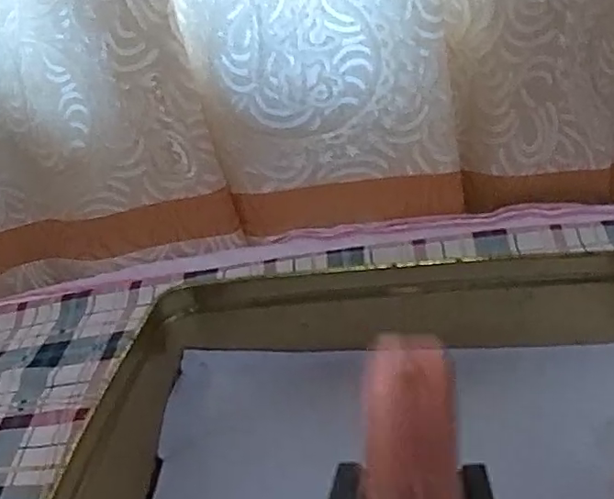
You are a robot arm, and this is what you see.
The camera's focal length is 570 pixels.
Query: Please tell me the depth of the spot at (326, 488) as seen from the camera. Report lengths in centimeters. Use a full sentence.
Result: The spot at (326, 488) appears at a camera distance of 17.5 centimeters.
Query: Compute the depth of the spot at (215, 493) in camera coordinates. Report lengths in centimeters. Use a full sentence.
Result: The camera's distance to the spot at (215, 493) comes out to 18.0 centimeters.
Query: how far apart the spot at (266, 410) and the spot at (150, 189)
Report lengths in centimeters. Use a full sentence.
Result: distance from the spot at (266, 410) to the spot at (150, 189) is roughly 19.1 centimeters
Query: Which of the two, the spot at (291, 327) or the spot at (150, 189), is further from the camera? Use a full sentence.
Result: As for the spot at (291, 327) and the spot at (150, 189), the farther away is the spot at (150, 189).
